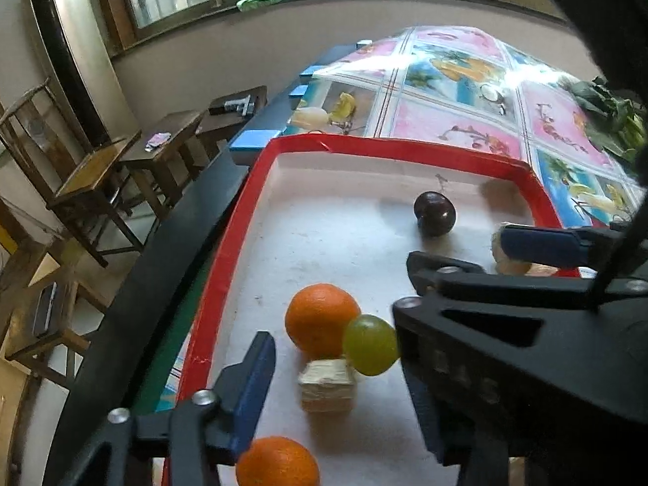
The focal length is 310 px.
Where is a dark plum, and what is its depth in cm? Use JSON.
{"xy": [435, 212], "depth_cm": 16.7}
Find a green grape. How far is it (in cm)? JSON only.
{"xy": [370, 344], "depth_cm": 10.4}
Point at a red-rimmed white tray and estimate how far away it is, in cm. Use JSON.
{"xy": [263, 202], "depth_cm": 19.4}
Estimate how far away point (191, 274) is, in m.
0.194
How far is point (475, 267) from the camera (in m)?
0.101
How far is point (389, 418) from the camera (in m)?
0.125
